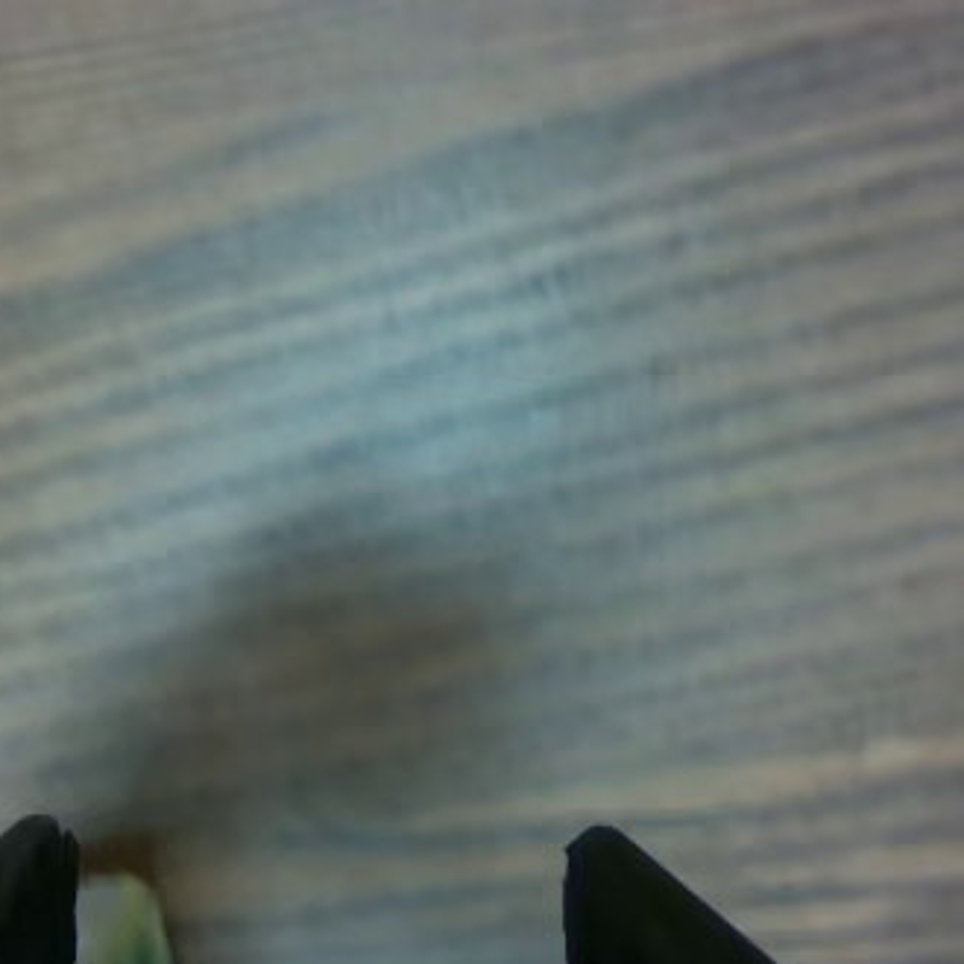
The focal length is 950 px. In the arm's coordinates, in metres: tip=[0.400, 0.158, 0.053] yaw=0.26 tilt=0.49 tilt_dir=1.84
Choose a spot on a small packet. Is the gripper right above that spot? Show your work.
Small packet: pixel (124, 962)
Spot straight below the gripper: (348, 757)
Offset right in the picture: about -0.034 m
Offset up in the picture: about -0.031 m
Picture right, in the arm's axes = (cos(yaw), sin(yaw)) = (cos(0.26), sin(0.26)) = (0.966, 0.257)
Picture up, in the arm's axes = (-sin(yaw), cos(yaw)) = (-0.257, 0.966)
Move = offset right * picture right + offset up * picture up = -0.034 * (0.966, 0.257) + (-0.031) * (-0.257, 0.966) = (-0.025, -0.039) m
Goal = tip + move = (0.400, 0.158) + (-0.025, -0.039) = (0.375, 0.119) m
Distance to move = sqrt((-0.025)^2 + (-0.039)^2) = 0.046 m
Lined up (within 0.02 m)? 0.046 >= 0.02, so no
